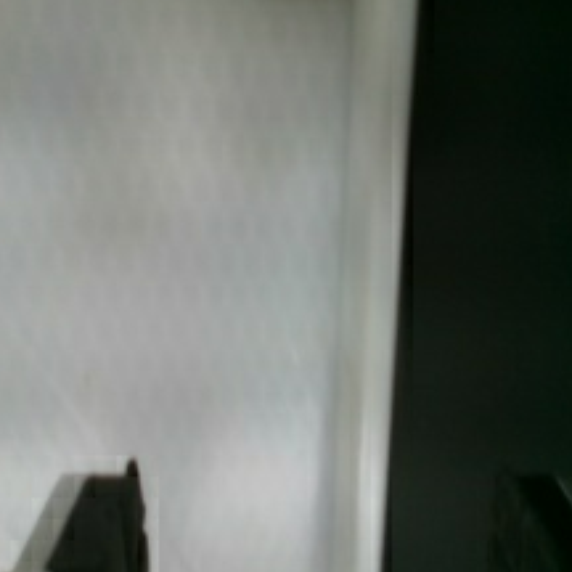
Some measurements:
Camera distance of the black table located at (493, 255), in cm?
Around 14.2 cm.
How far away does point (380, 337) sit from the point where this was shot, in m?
Around 0.143 m.
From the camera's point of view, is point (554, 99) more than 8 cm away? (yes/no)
Yes.
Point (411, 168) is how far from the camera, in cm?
Around 13.4 cm.
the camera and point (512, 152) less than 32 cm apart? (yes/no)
Yes.
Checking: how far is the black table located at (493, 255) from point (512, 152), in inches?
Around 0.8 in.
